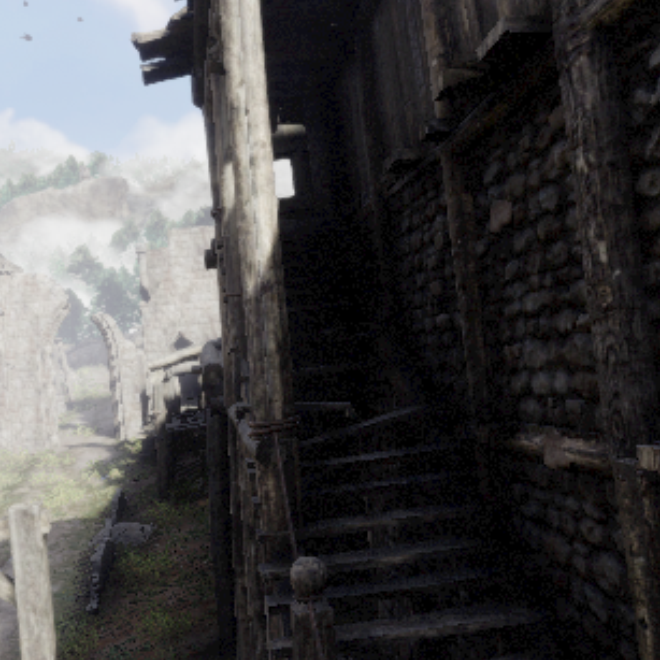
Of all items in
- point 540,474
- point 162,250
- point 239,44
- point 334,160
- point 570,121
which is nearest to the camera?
point 570,121

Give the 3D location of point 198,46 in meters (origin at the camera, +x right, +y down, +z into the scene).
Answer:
(-1.88, -4.03, 9.42)

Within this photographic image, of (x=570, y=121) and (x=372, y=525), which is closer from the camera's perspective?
(x=570, y=121)

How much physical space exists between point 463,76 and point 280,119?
860 centimetres

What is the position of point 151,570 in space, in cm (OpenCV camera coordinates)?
(-462, 611, 1752)

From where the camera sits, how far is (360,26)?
953 centimetres

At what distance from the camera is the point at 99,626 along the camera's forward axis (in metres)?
15.1

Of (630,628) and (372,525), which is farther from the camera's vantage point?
(372,525)

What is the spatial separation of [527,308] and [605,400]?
147 centimetres

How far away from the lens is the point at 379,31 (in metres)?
8.97

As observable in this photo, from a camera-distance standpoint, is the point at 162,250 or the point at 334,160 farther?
the point at 162,250

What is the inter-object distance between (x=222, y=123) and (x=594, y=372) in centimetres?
603

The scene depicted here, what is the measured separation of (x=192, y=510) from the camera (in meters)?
22.9

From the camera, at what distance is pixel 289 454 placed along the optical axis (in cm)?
656

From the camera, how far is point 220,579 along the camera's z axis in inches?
535

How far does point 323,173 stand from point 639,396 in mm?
8092

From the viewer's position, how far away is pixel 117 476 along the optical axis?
94.3 feet

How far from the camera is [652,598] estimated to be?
434 cm

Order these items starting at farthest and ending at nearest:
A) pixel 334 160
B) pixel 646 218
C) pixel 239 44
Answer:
pixel 334 160 → pixel 239 44 → pixel 646 218

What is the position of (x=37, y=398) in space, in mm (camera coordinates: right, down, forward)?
(-15374, 3541, 34862)

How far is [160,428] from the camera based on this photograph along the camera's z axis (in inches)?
986

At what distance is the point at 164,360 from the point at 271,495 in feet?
63.4

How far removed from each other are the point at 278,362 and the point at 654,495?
3.38 metres
